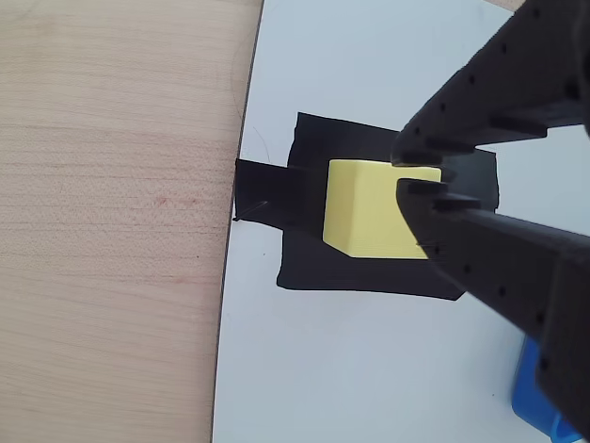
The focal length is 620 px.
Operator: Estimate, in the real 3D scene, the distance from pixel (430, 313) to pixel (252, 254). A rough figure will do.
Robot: They're about 3 inches apart.
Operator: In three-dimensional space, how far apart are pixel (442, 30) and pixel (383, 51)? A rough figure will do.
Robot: approx 1 inch
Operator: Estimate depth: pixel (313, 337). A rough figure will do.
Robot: It's roughly 11 inches from the lens.
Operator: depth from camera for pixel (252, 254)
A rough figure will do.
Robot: It's roughly 10 inches from the lens.
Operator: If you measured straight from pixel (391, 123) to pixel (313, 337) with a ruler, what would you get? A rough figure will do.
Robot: roughly 4 inches
